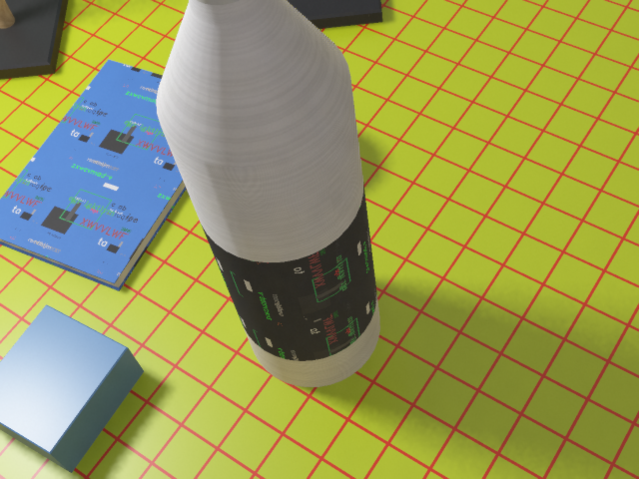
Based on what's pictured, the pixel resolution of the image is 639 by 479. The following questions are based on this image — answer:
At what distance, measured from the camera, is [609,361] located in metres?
0.55

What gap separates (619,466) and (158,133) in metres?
0.41

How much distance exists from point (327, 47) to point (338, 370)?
23.7 centimetres

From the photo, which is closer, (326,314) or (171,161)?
(326,314)

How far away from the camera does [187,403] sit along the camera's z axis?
56.4 cm

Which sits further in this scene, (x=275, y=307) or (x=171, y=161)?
(x=171, y=161)

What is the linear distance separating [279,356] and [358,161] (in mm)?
158

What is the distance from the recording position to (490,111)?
666 mm

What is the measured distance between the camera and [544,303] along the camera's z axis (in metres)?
0.57

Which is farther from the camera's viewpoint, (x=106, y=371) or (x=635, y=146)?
(x=635, y=146)

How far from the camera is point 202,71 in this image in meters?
0.35

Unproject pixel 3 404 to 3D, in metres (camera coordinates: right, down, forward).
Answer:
(-0.194, 0.102, 0.536)

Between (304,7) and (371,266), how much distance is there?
310 mm

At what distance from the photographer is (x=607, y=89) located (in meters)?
0.67

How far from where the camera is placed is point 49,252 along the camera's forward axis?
62.7 centimetres

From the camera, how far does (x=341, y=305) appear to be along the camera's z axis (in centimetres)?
48.6

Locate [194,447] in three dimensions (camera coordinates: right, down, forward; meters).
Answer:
(-0.079, 0.131, 0.547)

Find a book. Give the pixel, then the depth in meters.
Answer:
(97, 182), 0.657 meters
